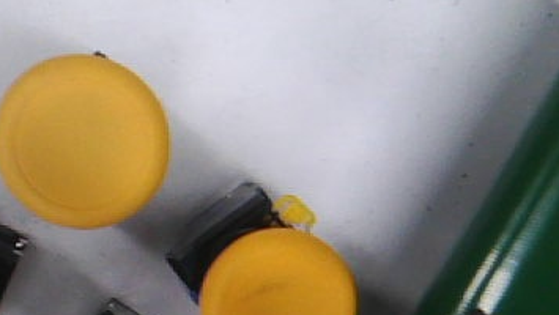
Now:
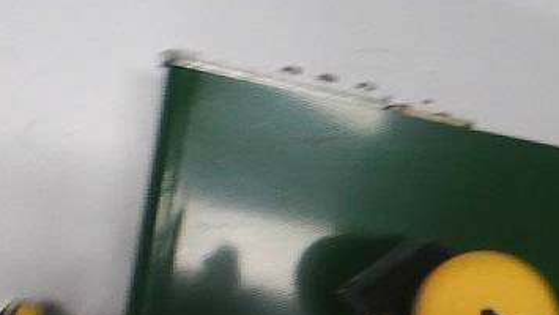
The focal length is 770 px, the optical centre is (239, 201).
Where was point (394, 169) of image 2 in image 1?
out of view
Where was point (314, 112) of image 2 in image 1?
out of view
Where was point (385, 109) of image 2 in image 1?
out of view
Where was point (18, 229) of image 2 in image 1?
[287, 95]
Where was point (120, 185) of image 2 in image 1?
[422, 87]
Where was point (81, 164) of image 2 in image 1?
[388, 44]
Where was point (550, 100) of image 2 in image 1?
out of view
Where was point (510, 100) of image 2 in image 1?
out of view
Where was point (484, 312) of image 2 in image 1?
on the gripper
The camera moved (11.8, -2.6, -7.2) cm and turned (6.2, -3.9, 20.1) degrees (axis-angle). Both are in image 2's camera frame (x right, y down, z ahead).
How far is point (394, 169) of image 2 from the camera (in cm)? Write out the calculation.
Match in image 1: out of view, so can't triangulate
Estimated depth ~ 27.5 cm
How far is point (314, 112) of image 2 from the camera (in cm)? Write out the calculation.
Match in image 1: out of view, so can't triangulate
Estimated depth ~ 27.1 cm
